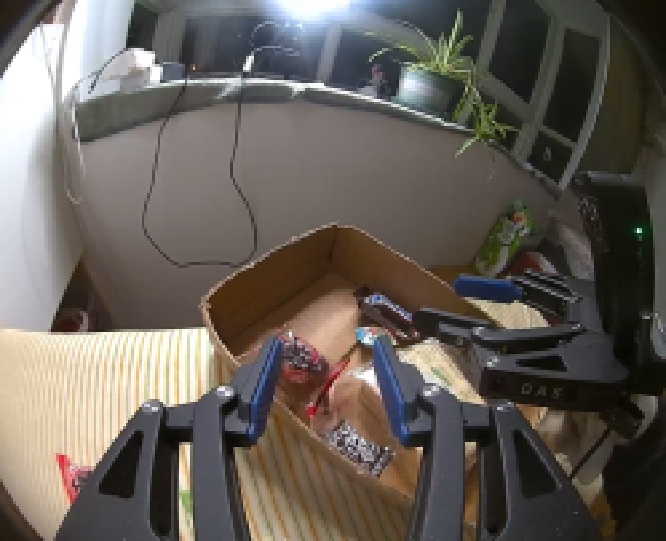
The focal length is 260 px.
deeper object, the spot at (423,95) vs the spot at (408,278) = the spot at (423,95)
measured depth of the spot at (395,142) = 45.2cm
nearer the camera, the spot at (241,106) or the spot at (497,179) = the spot at (241,106)
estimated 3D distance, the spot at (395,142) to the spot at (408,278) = 34.8cm
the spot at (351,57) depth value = 82.8cm
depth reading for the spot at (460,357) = 18.9cm
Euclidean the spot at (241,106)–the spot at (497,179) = 68.3cm
